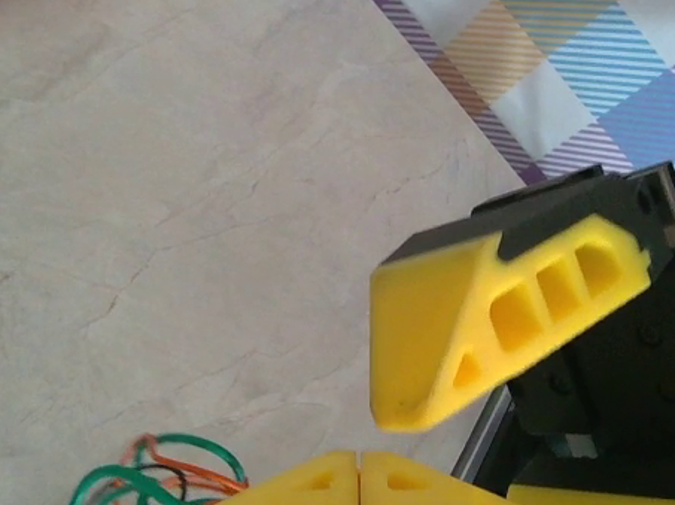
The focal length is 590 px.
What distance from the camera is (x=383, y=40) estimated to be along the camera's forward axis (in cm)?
60.8

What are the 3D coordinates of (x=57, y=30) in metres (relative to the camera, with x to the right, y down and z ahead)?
(-0.183, -0.145, 0.388)

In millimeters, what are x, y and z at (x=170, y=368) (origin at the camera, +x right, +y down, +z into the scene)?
(-94, 66, 331)

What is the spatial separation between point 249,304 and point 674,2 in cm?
50.0

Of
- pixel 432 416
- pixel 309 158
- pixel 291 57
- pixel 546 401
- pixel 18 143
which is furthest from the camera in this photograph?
pixel 291 57

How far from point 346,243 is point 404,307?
337mm

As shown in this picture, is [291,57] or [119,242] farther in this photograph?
[291,57]

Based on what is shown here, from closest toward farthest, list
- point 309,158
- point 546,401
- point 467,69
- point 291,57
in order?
1. point 546,401
2. point 309,158
3. point 291,57
4. point 467,69

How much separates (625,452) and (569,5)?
1.850ft

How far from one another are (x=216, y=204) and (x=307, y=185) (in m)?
0.084

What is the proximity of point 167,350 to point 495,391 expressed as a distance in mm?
265

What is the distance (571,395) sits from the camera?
16.4cm

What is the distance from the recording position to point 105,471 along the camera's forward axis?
288mm

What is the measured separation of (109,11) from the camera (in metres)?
0.420

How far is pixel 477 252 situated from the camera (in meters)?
0.108

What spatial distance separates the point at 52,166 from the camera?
1.133 ft

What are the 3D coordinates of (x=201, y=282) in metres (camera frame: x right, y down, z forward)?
(-0.084, 0.019, 0.366)

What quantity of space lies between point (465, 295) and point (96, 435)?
0.253m

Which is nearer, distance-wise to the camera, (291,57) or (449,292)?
(449,292)

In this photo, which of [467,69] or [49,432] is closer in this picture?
[49,432]

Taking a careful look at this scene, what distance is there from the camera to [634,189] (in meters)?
0.128

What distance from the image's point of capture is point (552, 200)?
11.9 centimetres

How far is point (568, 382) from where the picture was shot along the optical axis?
0.535ft
